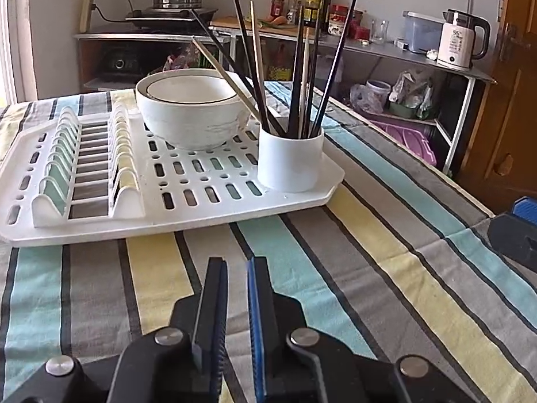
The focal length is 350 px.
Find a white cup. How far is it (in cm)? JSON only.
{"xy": [288, 164], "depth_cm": 35.6}
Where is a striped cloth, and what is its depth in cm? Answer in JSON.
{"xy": [390, 281], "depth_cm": 28.2}
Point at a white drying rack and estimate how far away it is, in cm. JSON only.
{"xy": [96, 177], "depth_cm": 38.1}
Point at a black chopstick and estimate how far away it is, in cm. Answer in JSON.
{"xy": [313, 130], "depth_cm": 37.7}
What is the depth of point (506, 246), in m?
0.121
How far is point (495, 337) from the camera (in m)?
0.219
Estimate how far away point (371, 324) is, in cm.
24.1
